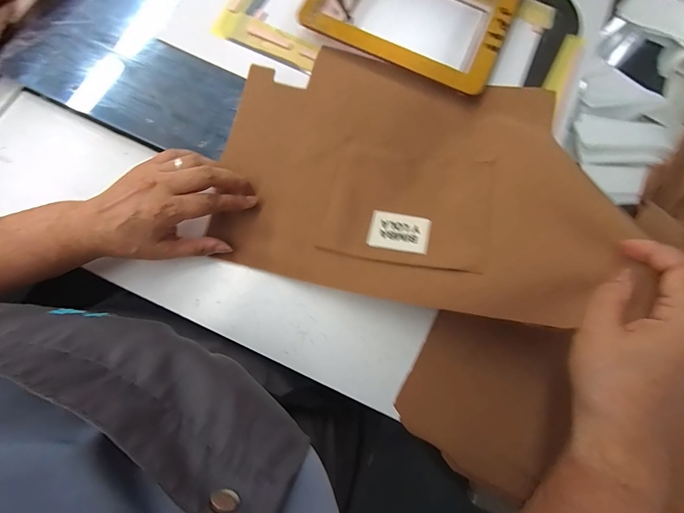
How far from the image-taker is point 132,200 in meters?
0.281

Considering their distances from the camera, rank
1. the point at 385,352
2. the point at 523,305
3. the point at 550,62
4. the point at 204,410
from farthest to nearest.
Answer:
the point at 550,62 → the point at 385,352 → the point at 523,305 → the point at 204,410

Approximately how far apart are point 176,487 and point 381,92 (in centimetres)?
40.2

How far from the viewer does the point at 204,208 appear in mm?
298

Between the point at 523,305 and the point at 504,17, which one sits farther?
the point at 504,17

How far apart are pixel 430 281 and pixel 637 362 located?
0.494ft

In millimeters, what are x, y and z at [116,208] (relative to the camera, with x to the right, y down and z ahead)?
(-201, -43, 283)

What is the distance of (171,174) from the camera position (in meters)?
0.286

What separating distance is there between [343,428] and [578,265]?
305mm

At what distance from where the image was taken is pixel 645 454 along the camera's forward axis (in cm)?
18.8

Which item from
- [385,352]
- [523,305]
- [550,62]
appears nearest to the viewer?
[523,305]

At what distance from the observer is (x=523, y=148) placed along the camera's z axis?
345 millimetres

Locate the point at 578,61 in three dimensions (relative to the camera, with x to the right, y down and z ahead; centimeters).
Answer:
(30.6, -25.2, 41.1)

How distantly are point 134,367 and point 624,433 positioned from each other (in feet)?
0.983

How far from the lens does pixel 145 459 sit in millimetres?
153

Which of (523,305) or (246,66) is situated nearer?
(523,305)

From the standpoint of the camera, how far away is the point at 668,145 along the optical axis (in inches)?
14.76

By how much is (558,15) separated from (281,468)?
0.604 metres

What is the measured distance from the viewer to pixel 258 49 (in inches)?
15.50

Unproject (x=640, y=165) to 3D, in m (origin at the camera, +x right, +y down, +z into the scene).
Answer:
(0.349, -0.107, 0.372)

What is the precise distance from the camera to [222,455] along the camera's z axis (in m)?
0.184

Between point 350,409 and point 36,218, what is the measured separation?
1.225ft

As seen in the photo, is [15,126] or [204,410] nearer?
[204,410]
